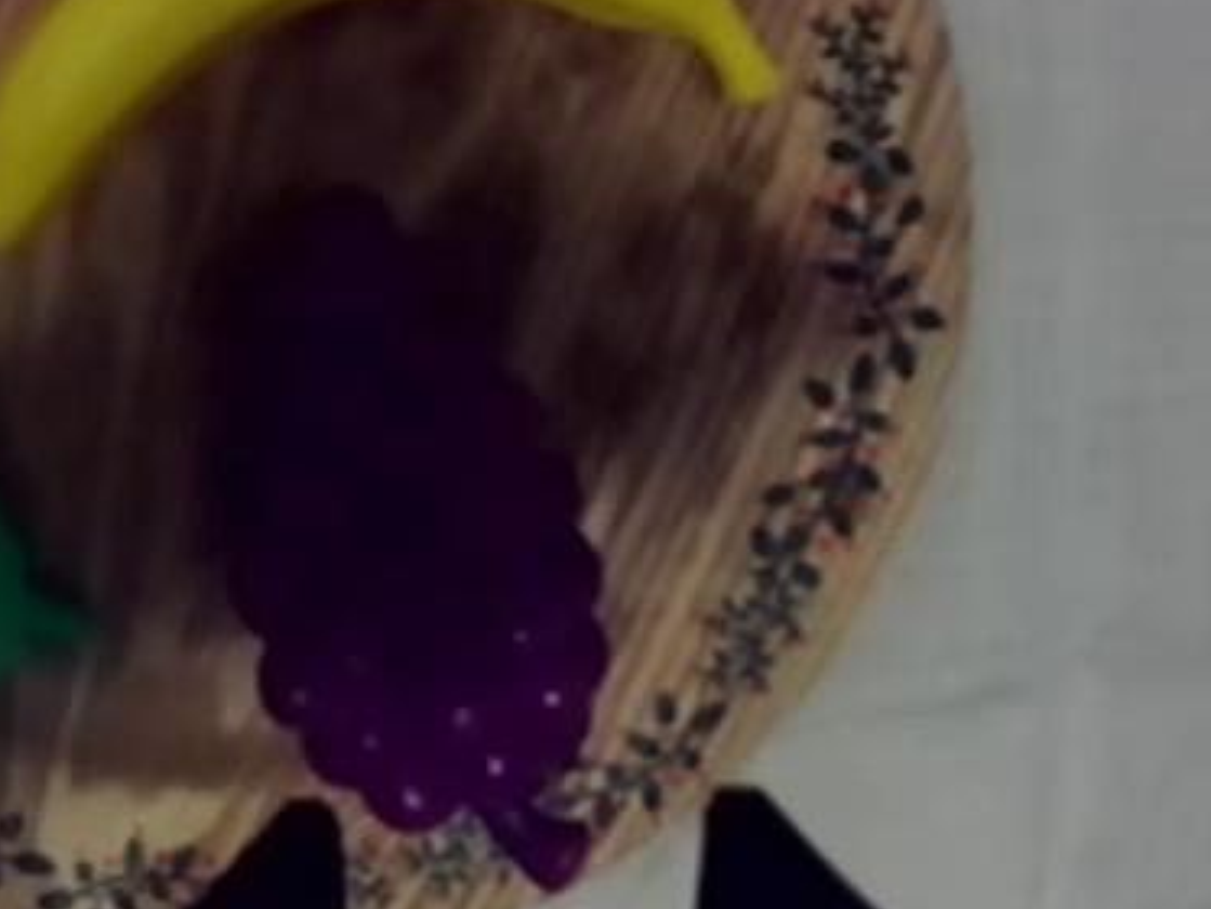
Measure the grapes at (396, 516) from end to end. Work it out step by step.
Real size ≈ 11.2 cm
Opposite edges: (313, 198), (477, 820)
Size in the image = √((477 - 313)² + (820 - 198)²) = 643 px
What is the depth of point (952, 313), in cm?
24.7
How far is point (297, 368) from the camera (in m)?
0.20
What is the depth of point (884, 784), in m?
0.29
